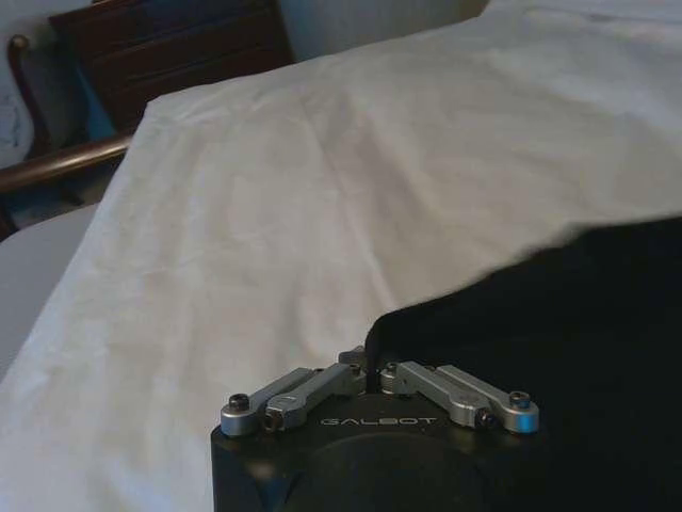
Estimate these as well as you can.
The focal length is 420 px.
In terms of distance to the camera, which is greater: the surface at (x=176, y=144) or the surface at (x=114, y=350)? -> surface at (x=176, y=144)
In terms of distance to the camera, which is greater: the surface at (x=83, y=75) or the surface at (x=310, y=259)? -> surface at (x=83, y=75)
In terms of distance to the camera, which is greater: the surface at (x=241, y=241) or the surface at (x=303, y=113)? -> surface at (x=303, y=113)
Please report the distance between the lens and the surface at (x=167, y=111). Measure in cm. Roughly is fine. Digits only. -> 108
What is the distance between the surface at (x=167, y=111) and the surface at (x=310, y=259), measured point to point? Measure in cm. Roughly is fine. Digits only. -> 85
Find the distance between the surface at (x=303, y=113) and the surface at (x=241, y=241). Measure in cm. Roughly is fine. Digits only. -> 38
